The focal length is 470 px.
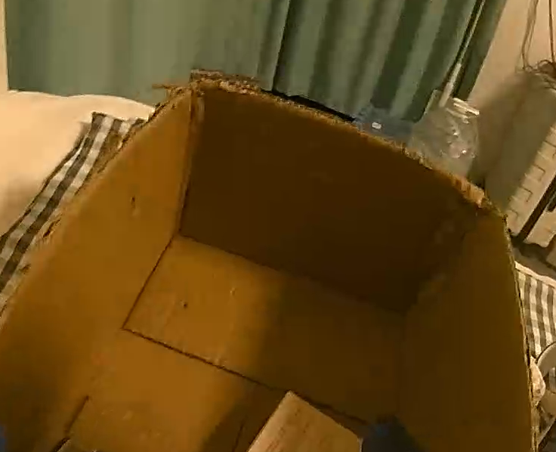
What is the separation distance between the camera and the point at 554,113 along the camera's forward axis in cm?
142.6

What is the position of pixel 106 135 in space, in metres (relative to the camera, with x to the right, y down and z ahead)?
(-0.184, -0.103, 0.484)

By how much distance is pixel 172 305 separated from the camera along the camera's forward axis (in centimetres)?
33.5

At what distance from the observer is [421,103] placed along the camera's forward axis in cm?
196.5

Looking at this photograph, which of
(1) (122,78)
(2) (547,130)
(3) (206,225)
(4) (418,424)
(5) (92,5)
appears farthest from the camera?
(2) (547,130)

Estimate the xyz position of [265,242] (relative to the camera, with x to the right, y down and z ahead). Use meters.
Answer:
(-0.010, 0.013, 0.379)

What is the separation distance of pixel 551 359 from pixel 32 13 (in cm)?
81.7

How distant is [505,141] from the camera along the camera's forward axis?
1.801 m

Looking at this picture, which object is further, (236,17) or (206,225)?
(236,17)

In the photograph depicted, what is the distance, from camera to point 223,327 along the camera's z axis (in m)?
0.332

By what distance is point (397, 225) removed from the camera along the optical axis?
336 mm

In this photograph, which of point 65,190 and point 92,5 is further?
point 92,5

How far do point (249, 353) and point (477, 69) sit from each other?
184.5cm

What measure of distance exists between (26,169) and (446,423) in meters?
0.422

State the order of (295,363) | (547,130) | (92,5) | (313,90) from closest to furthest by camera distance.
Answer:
(295,363) < (92,5) < (547,130) < (313,90)

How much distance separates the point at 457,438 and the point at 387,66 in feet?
6.328

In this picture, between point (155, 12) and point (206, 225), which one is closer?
point (206, 225)

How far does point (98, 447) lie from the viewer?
0.785 ft

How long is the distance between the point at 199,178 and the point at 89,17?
54.6cm

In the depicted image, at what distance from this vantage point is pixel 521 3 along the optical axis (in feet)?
5.115

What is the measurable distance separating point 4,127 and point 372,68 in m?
1.758

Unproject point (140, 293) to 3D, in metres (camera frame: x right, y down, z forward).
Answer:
(-0.102, 0.050, 0.334)

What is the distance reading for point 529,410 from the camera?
0.181 metres
